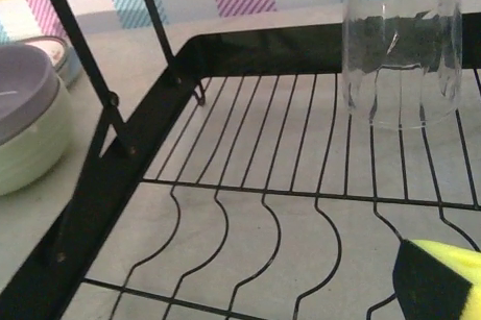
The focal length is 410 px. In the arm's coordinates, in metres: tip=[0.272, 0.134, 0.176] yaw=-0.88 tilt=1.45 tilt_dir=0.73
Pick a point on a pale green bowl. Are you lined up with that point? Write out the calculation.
Pale green bowl: pixel (14, 154)
Going straight down, the gripper lands: below the image
Error right in the image ≈ -0.185 m
Error up in the image ≈ 0.214 m
Image right, in the arm's axes = (cos(yaw), sin(yaw)) = (cos(-0.88), sin(-0.88)) = (0.637, -0.771)
Image up, in the arm's axes = (-sin(yaw), cos(yaw)) = (0.771, 0.637)
Move = error right × image right + error up × image up = -0.185 × (0.637, -0.771) + 0.214 × (0.771, 0.637) = (0.047, 0.279) m
New position = tip + move = (0.272, 0.134) + (0.047, 0.279) = (0.319, 0.413) m
Distance to move = √(0.047² + 0.279²) = 0.283 m
Lined up (within 0.02 m)? 0.283 ≥ 0.02, so no
